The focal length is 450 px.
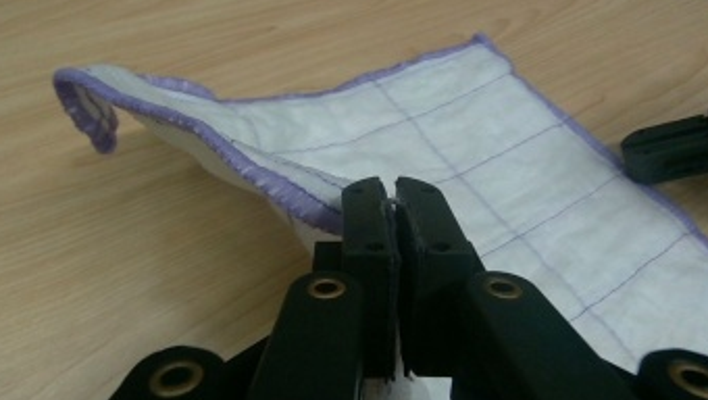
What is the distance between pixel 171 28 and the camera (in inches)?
11.07

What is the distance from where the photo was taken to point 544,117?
0.280m

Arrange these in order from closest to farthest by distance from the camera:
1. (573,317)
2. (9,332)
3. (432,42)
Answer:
1. (9,332)
2. (573,317)
3. (432,42)

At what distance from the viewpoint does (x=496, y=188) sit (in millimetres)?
240

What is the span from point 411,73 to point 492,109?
2.16 inches

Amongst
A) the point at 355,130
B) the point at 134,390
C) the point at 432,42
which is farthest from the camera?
the point at 432,42

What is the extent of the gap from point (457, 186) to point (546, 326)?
17.7 cm

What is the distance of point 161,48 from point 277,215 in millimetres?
140

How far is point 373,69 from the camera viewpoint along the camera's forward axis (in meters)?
0.285

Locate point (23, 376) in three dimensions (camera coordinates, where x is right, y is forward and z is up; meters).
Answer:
(-0.118, 0.157, -0.063)

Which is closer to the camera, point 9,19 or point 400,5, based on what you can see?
point 9,19

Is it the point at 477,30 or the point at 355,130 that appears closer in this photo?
the point at 355,130

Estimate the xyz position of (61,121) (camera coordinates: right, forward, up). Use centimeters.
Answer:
(-15.0, 22.6, 4.0)

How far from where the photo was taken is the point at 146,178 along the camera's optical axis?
21.4 cm

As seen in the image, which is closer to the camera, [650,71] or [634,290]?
[634,290]

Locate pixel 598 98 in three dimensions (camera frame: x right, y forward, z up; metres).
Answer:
(0.162, 0.301, 0.067)

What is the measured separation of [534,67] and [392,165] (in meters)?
0.146

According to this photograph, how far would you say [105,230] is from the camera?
0.195 meters

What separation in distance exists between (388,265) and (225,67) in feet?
0.735

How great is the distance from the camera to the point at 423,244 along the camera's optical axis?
80 mm

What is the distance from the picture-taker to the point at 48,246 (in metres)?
0.187

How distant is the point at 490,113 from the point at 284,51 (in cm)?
13.3

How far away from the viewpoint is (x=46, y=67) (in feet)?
0.807
